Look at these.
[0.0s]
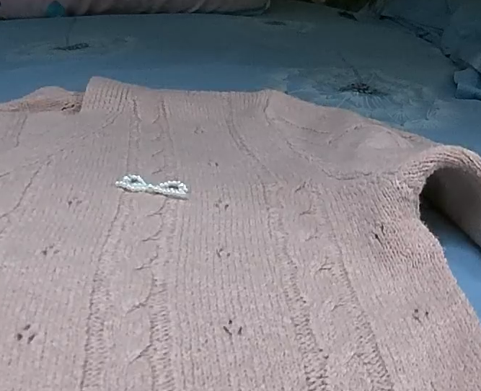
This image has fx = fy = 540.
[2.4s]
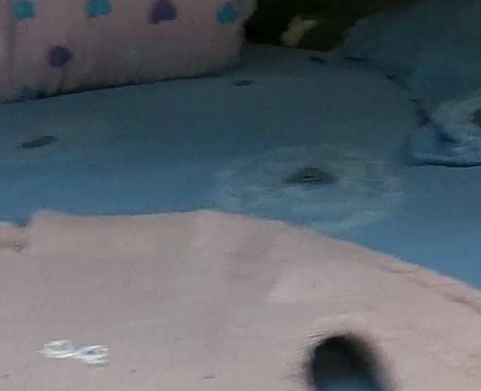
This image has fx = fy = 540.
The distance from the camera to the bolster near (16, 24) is 78 cm.
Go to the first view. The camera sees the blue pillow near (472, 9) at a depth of 76 cm.
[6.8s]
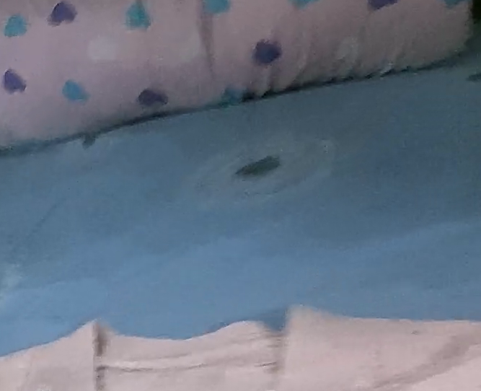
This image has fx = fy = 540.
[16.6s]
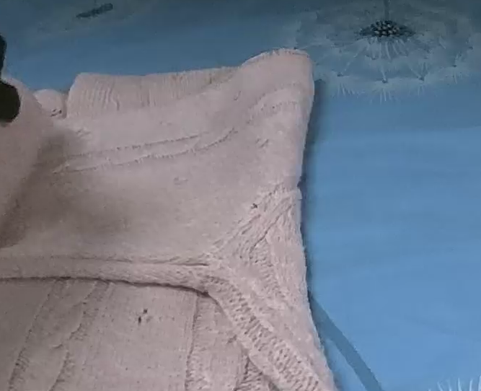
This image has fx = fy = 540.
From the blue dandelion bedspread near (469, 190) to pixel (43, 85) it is 35 cm.
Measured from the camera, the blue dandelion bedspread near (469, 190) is 24 cm away.
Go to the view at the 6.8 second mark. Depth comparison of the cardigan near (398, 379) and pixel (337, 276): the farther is pixel (337, 276).
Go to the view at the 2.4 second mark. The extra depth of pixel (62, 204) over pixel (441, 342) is 19 cm.
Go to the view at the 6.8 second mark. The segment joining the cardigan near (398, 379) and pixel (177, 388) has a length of 13 cm.
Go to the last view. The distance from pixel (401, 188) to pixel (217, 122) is 12 cm.
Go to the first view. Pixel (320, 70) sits 55 cm from the camera.
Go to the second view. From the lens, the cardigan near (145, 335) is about 29 cm away.
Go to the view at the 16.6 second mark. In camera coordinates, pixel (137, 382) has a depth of 18 cm.
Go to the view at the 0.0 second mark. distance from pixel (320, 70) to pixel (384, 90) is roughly 8 cm
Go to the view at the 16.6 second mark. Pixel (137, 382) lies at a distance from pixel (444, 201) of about 16 cm.
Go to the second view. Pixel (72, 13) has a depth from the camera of 79 cm.
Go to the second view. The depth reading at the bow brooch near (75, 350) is 28 cm.
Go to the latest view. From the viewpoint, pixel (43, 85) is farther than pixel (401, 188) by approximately 18 cm.
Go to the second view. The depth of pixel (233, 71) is 96 cm.
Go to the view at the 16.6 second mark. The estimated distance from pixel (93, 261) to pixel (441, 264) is 15 cm.
